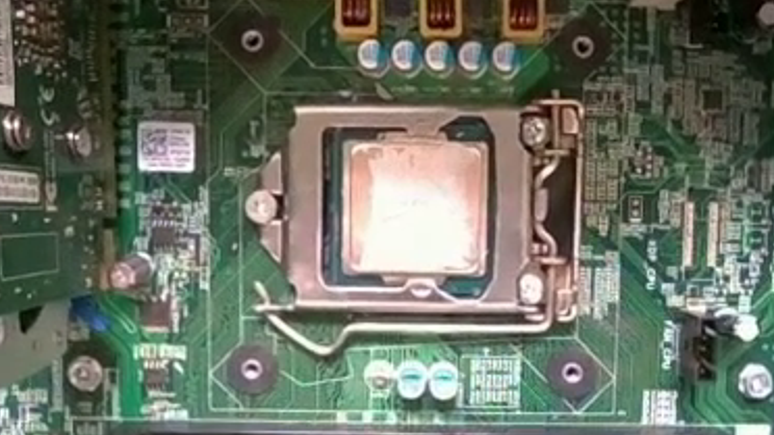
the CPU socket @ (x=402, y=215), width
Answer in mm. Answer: approx. 51 millimeters
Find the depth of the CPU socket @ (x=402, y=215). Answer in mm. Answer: approx. 185 millimeters
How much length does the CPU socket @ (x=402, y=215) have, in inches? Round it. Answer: approx. 3 inches
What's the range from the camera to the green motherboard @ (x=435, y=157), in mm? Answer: approx. 184 millimeters
